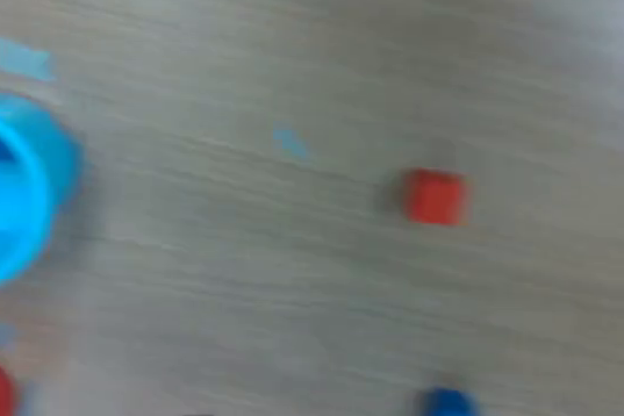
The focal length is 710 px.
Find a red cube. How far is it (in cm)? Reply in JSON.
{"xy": [437, 192], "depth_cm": 39.7}
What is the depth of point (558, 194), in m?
0.424
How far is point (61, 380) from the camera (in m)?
0.469
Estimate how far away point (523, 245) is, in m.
0.434
